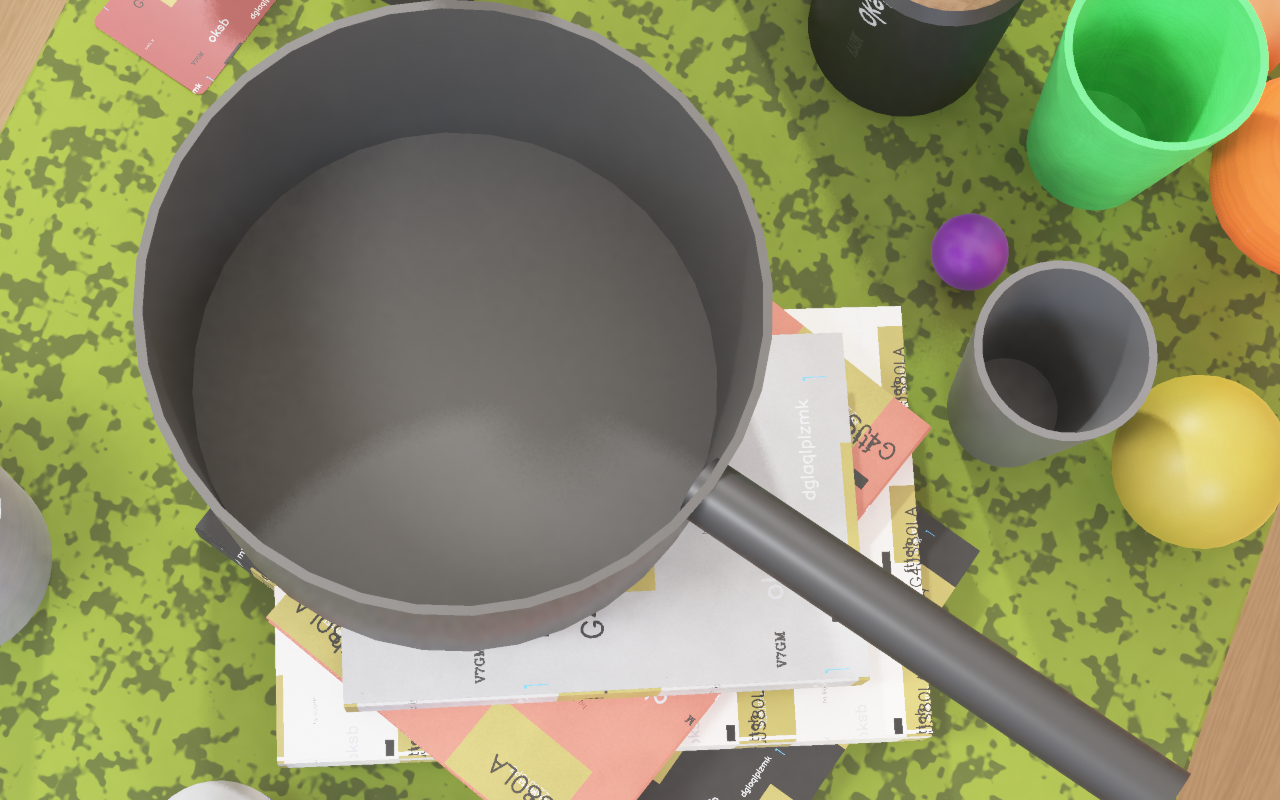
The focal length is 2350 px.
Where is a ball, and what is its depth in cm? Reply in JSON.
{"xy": [969, 252], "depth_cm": 91.6}
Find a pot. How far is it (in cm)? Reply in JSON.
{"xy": [504, 354], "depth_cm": 84.6}
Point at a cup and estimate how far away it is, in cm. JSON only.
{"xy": [1144, 91], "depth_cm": 94.7}
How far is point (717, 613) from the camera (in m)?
0.834
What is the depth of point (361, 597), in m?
0.711
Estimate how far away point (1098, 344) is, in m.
0.881
